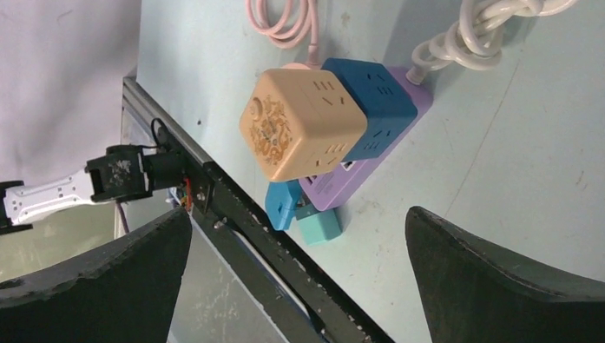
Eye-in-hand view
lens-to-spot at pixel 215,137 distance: 57.7 centimetres
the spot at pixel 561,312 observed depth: 6.0 centimetres
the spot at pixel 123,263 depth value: 9.4 centimetres
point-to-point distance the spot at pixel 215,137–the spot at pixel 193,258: 25.5 centimetres
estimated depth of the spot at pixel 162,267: 12.0 centimetres
